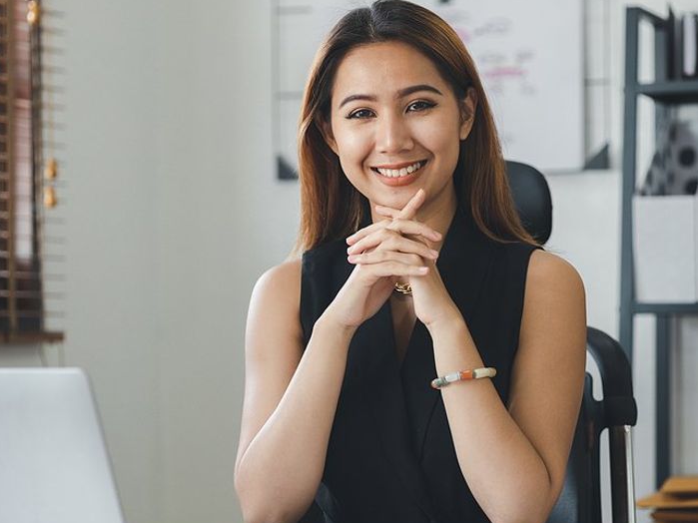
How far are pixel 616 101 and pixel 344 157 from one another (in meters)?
1.50

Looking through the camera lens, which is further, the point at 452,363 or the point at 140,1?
the point at 140,1

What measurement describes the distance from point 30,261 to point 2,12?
1.73 feet

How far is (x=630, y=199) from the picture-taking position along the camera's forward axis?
9.28 feet

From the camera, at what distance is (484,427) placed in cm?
154

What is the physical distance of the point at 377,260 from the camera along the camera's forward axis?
1607mm

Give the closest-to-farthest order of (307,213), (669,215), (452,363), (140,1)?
(452,363) < (307,213) < (669,215) < (140,1)

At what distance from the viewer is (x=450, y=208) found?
1.84 m

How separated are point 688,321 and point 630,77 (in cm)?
60

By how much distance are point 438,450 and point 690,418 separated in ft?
4.93

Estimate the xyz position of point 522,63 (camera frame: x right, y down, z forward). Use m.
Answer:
(0.41, -0.46, 3.16)

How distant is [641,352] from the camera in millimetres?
3065

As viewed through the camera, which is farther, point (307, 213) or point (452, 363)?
point (307, 213)

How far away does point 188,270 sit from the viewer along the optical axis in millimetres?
3424

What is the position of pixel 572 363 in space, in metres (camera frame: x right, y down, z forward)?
(0.28, 0.13, 1.67)

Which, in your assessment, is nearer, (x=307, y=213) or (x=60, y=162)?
(x=307, y=213)

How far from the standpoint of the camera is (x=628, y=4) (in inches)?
122

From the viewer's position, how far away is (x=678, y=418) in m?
3.02

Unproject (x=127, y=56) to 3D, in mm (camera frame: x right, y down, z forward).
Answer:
(-539, -499, 3287)

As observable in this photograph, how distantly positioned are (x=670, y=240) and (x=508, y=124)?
22.6 inches

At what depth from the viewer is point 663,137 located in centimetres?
293

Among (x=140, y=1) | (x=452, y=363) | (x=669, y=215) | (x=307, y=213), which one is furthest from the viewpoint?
(x=140, y=1)

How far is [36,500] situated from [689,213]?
1.92m
